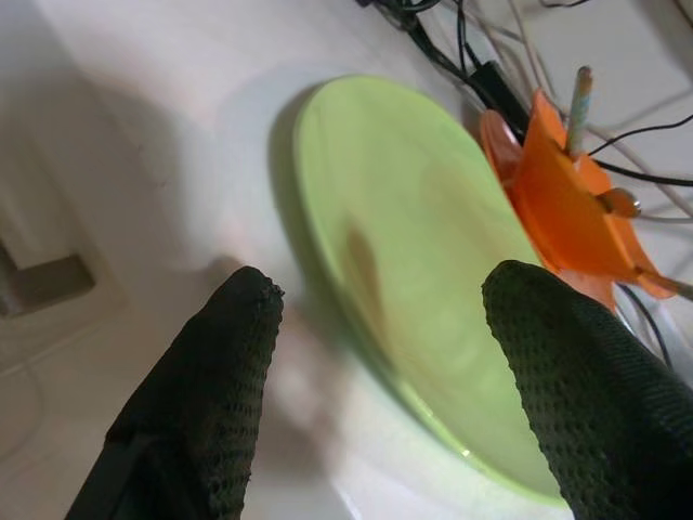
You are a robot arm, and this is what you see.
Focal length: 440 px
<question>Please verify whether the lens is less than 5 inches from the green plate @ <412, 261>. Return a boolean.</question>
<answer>False</answer>
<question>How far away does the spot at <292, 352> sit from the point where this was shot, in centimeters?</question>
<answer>~13.7 centimeters.</answer>
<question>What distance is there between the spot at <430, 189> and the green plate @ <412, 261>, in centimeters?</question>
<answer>~7.1 centimeters.</answer>
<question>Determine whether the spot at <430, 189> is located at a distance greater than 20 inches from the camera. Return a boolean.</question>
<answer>False</answer>
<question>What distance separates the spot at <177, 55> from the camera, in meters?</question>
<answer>~0.165 meters.</answer>
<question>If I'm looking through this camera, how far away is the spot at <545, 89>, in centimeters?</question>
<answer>~54.2 centimeters.</answer>
